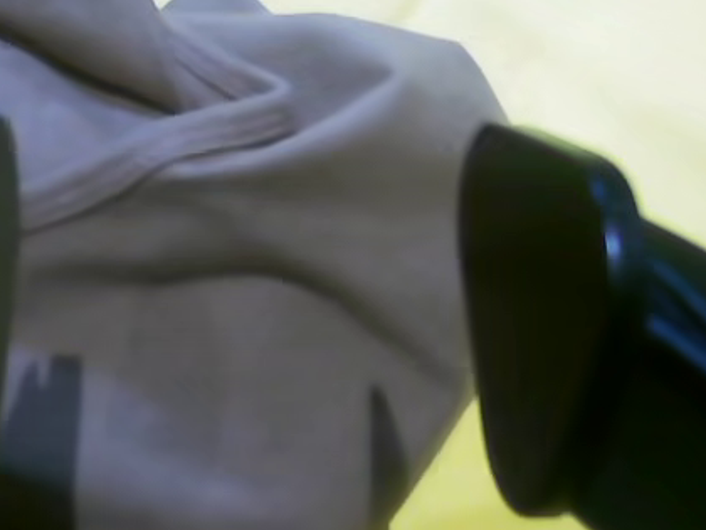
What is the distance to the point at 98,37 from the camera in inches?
8.03

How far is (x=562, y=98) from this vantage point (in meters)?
0.283

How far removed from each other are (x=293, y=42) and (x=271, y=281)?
56 mm

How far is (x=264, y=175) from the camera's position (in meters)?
0.199

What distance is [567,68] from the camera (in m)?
0.286

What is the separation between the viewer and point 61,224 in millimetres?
190

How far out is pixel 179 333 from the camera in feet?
0.649

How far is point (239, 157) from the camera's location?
7.78 inches

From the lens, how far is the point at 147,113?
20.6 centimetres

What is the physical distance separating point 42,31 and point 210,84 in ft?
0.140

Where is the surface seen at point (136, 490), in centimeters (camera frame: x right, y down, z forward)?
(-4.5, 4.6, 18.7)

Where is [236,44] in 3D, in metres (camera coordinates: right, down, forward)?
(-0.028, -0.051, 0.211)

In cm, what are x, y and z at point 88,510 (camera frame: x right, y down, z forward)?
(-5.4, 5.0, 18.4)

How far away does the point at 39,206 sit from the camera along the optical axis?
0.615 feet
